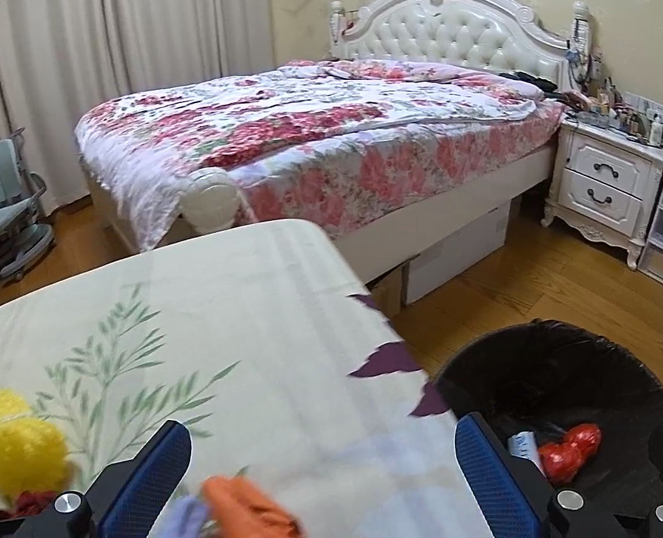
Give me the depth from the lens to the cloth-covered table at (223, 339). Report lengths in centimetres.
25.6 centimeters
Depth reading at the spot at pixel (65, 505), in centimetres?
5.6 centimeters
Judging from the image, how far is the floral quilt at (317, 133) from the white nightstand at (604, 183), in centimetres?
139.4 centimeters
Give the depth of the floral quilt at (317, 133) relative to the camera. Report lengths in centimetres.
75.1 centimeters
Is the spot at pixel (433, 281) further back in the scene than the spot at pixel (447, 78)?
no
